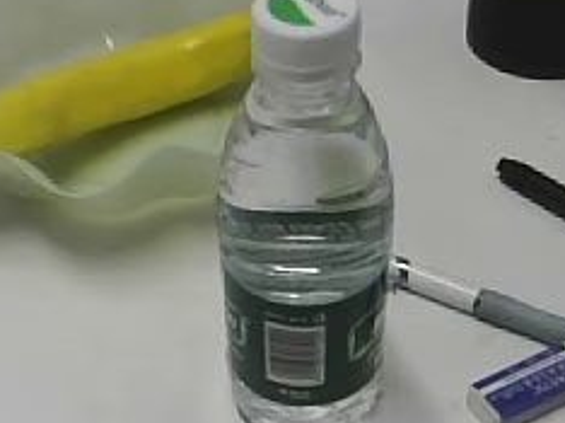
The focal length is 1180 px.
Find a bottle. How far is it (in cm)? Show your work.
Position in the image: (305, 192)
Edge pixels: (218, 211), (392, 211)
Apparent size = 392 - 218 = 174 px
Physical size ≈ 5.6 cm
Distance from the camera = focal length · physical size / apparent size = 1180 · 5.6 / 174 = 38.0 cm
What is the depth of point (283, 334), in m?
0.400
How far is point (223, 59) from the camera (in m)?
0.565
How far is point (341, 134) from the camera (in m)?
0.356
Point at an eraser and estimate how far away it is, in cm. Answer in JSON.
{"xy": [510, 397], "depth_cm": 44.3}
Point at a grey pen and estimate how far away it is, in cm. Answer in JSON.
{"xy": [493, 308], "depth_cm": 47.9}
